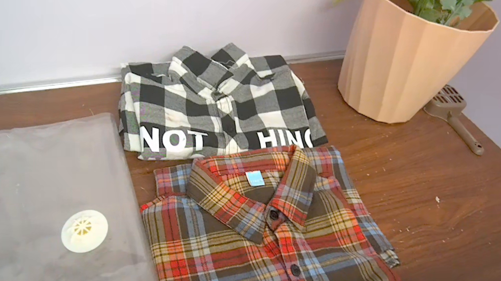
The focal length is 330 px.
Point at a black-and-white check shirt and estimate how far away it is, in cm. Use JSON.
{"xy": [226, 104], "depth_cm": 52.4}
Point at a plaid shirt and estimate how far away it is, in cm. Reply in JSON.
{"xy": [249, 241], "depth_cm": 38.9}
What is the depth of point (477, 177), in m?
0.554
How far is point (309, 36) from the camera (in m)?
0.696
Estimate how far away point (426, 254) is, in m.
0.449
